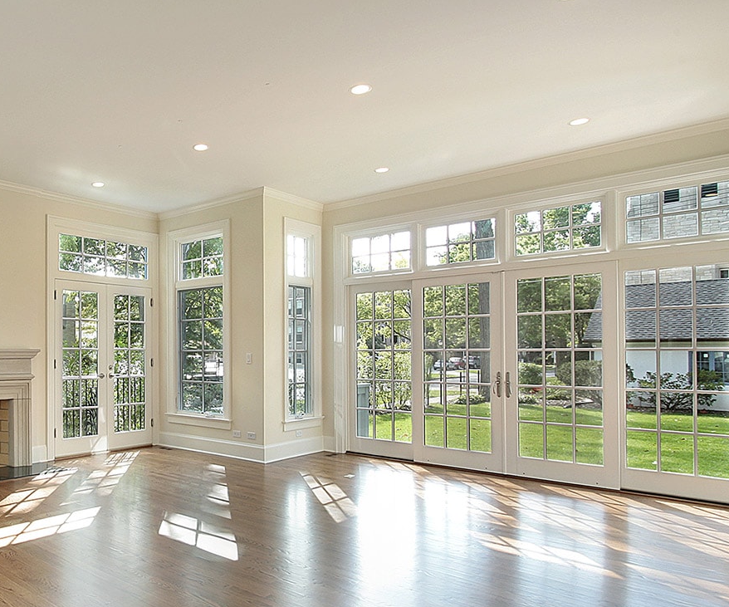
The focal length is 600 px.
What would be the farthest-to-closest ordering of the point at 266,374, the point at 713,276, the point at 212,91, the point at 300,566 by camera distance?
the point at 266,374
the point at 713,276
the point at 212,91
the point at 300,566

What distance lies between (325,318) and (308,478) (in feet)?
7.33

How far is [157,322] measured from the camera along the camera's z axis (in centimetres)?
793

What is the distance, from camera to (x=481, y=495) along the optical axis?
16.9ft

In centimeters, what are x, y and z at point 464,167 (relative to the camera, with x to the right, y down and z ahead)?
(102, -139, 611)

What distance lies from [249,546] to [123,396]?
4.40 metres

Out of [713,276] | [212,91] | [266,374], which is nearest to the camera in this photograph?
[212,91]

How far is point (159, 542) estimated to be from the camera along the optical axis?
391 cm

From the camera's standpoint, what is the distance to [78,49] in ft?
11.7

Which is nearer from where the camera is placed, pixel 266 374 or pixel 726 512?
pixel 726 512

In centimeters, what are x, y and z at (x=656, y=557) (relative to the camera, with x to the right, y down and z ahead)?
(176, 154, 363)

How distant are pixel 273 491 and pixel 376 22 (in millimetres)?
3877

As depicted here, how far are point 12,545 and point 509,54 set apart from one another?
4443 mm

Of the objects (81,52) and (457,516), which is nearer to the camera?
(81,52)

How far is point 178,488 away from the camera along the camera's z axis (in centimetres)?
538

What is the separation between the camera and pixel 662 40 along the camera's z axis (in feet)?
11.7

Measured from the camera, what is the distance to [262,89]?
4182mm

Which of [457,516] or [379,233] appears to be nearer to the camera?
[457,516]

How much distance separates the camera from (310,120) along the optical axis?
479 cm

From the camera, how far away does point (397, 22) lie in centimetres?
332

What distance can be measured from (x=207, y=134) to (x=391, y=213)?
2.52 m

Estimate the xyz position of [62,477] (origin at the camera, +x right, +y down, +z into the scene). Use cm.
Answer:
(-296, 171, 585)

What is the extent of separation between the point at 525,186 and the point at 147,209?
476cm
